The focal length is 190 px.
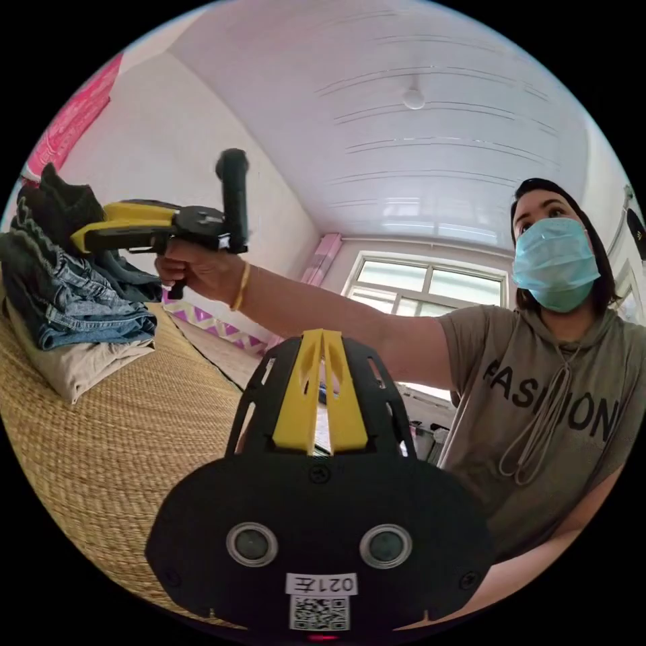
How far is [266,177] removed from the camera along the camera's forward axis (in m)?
1.89

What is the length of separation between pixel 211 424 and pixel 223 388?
220 mm

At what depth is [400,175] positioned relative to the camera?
1.53 metres

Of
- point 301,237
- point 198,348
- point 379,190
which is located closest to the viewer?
point 198,348

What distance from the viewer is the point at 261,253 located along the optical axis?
2.22 meters

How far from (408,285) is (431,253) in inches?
22.01

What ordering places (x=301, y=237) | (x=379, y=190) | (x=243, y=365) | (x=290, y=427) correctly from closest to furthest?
(x=290, y=427) → (x=243, y=365) → (x=379, y=190) → (x=301, y=237)

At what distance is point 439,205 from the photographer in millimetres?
1652

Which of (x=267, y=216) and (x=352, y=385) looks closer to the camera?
(x=352, y=385)

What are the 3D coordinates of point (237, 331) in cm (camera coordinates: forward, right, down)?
(222.4, -110.1, 3.6)

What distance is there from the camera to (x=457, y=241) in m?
2.00

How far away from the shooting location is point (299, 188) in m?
2.16

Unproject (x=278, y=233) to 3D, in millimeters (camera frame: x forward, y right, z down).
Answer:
(2330, -632, -1279)

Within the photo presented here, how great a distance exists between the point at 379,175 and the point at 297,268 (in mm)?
1721

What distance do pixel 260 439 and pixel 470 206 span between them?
2.52 metres

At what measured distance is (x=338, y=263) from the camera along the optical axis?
2778 mm

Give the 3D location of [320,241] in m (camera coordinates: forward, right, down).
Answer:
(3.002, -0.073, -1.461)

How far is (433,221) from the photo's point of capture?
1913mm

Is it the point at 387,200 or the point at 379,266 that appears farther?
the point at 379,266

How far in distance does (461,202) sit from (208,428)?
2572 millimetres

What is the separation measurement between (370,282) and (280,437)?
2784 millimetres

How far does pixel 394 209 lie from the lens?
2005mm
